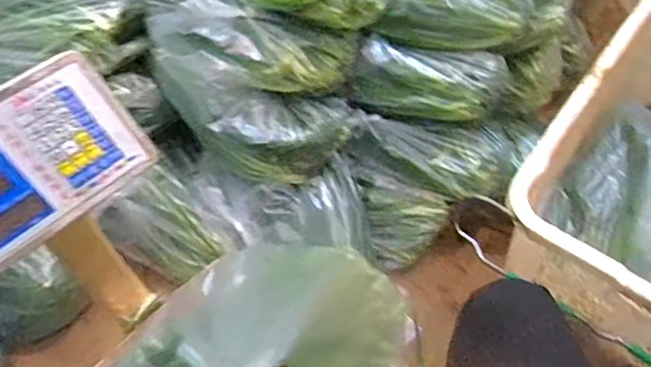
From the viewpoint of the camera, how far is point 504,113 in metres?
1.107

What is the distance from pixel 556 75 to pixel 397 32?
41.2 centimetres

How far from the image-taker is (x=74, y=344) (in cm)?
103.6

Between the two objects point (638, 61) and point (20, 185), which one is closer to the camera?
point (20, 185)

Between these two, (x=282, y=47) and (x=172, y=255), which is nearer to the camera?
(x=282, y=47)

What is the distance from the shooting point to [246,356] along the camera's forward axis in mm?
508

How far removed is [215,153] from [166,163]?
0.095m

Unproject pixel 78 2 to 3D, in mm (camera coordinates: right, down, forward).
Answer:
(-420, -312, 1059)

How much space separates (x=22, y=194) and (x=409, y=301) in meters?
0.647

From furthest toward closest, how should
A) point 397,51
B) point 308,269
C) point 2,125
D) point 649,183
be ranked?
1. point 397,51
2. point 649,183
3. point 2,125
4. point 308,269

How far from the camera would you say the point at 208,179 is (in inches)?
42.21

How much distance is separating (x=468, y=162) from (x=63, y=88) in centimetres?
64.8

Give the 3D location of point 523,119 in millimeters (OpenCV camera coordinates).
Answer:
(421, -136, 1158)

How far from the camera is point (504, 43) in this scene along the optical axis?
101.1 cm

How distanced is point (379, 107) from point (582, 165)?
373 millimetres

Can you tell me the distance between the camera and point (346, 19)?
0.940 meters

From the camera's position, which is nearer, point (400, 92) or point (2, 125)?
point (2, 125)

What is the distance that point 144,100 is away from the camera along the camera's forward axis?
1.061 m

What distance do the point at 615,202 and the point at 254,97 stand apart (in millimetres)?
616

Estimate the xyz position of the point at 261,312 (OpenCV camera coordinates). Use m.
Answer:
(-0.056, 0.116, 0.515)

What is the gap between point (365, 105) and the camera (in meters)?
1.027

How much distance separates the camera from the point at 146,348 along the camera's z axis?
0.604 meters

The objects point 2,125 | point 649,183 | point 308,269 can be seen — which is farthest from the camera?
point 649,183
